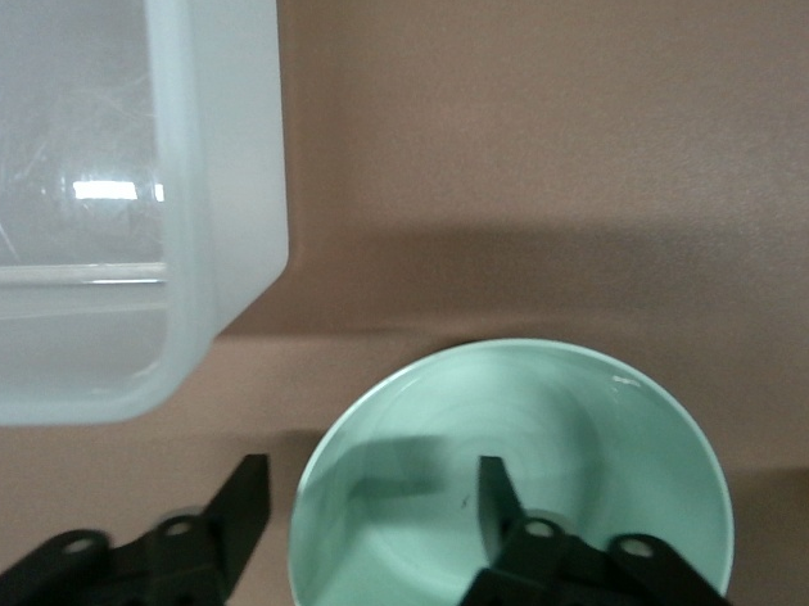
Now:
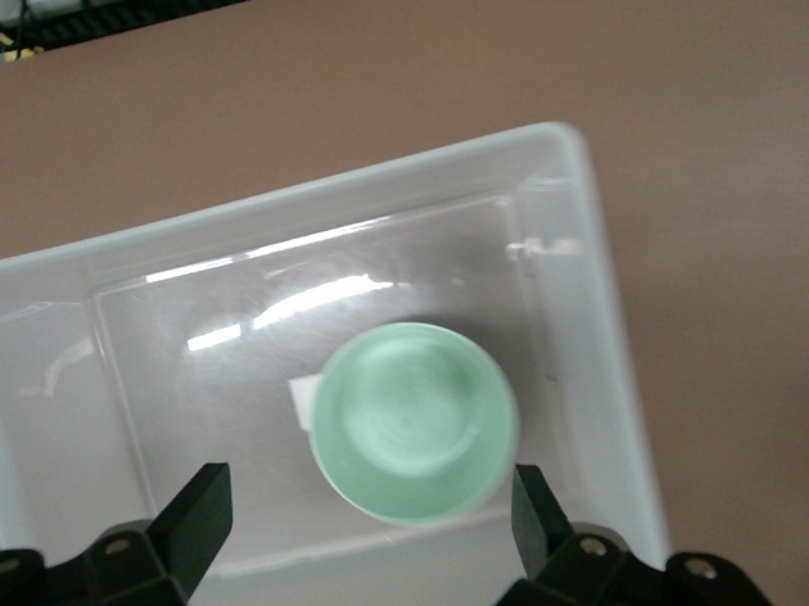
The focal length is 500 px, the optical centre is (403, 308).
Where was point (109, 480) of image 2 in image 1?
out of view
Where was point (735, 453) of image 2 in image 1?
[611, 246]
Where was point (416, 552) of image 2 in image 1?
out of view
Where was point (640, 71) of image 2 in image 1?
out of view
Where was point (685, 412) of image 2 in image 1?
[532, 139]
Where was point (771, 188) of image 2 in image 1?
out of view
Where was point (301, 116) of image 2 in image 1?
out of view
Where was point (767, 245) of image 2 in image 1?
out of view
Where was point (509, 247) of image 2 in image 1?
out of view
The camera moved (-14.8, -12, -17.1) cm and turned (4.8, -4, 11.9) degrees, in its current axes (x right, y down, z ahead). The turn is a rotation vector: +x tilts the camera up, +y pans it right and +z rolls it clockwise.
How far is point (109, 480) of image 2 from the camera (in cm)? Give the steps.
In image 1: out of view, so can't triangulate
Estimated depth ≈ 34.4 cm
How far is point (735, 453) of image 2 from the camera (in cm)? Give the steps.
In image 1: (611, 246)
Lens distortion: small
With the camera's turn undone = (611, 246) rotated by (-4.8, 4, -11.9) degrees = (637, 241)
Parallax in y = 241 − 453 = -212 px
Pixels from centre = 241 − 308 = -67 px
Depth = (focal length × move down − pixels from centre × move ahead) / parallax = (500 × (-12) − (-67) × (-17.1)) / (-212) = (-6000 − 1145.7) / (-212) = -7145.7 / (-212) = 33.7 cm
